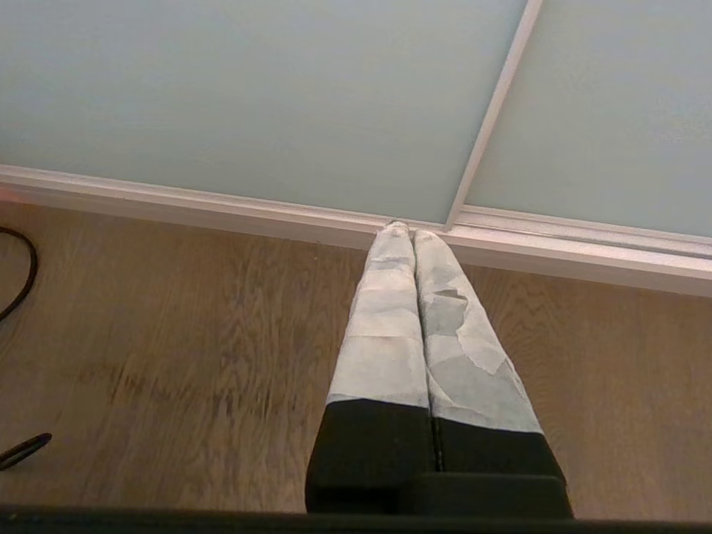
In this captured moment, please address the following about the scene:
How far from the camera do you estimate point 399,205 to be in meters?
0.724

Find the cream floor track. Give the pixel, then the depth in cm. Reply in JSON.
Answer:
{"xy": [630, 259], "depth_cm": 74.9}

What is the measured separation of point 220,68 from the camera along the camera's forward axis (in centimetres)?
53.1

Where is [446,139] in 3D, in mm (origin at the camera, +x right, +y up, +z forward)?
(111, 154, 577)

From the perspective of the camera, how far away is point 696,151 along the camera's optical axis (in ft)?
1.791

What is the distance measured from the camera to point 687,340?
2.540ft

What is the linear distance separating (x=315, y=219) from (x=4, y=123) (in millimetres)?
461

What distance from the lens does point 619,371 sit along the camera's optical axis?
2.453 ft

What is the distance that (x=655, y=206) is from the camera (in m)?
0.640

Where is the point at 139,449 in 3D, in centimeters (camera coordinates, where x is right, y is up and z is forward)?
(-30.5, -25.8, 67.4)

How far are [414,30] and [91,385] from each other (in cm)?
65.2

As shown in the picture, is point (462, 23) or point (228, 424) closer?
point (462, 23)

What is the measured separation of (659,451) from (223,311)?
0.699 m

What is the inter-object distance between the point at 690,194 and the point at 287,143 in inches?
21.01

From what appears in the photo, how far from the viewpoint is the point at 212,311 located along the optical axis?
76.7 centimetres

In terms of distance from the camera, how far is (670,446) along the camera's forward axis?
69.8 centimetres

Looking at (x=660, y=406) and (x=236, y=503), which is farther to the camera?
(x=660, y=406)

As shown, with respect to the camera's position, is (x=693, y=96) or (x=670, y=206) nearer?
(x=693, y=96)
